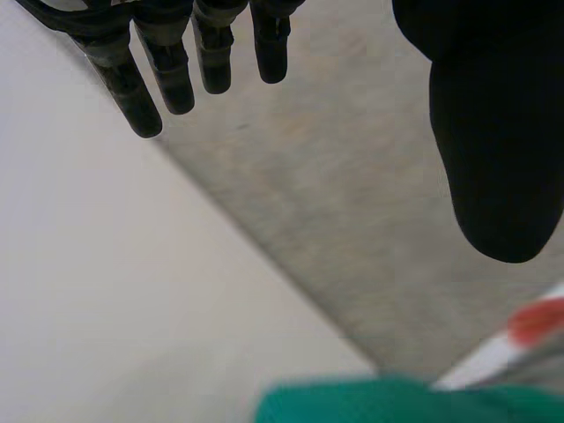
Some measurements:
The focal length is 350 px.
Between the surface at <12, 290> and the surface at <358, 362>, the nearer to the camera turns out to be the surface at <12, 290>.
The surface at <367, 120> has a depth from the camera of 491 millimetres.
The surface at <367, 120> and the surface at <325, 209> are 141 millimetres apart.
Of the surface at <359, 77> and the surface at <94, 305>, the one with the larger depth is the surface at <359, 77>.
From the surface at <12, 290> to the surface at <94, 305> it is 88 millimetres.
